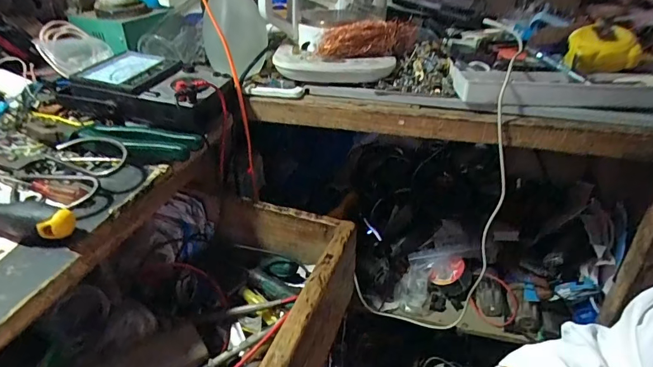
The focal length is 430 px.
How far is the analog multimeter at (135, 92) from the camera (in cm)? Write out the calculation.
Edges: (69, 77), (221, 107)
True size ≈ 19.3 cm
Size in the image = √((221 - 69)² + (107 - 77)²) = 155 px
Depth = focal length × true size / size in the image = 430 × 19.3 / 155 = 53.5 cm
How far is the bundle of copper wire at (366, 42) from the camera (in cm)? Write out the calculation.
Edges: (318, 41), (417, 36)
True size ≈ 13.7 cm
Size in the image = √((417 - 318)² + (41 - 36)²) = 99 px
Depth = focal length × true size / size in the image = 430 × 13.7 / 99 = 59.5 cm
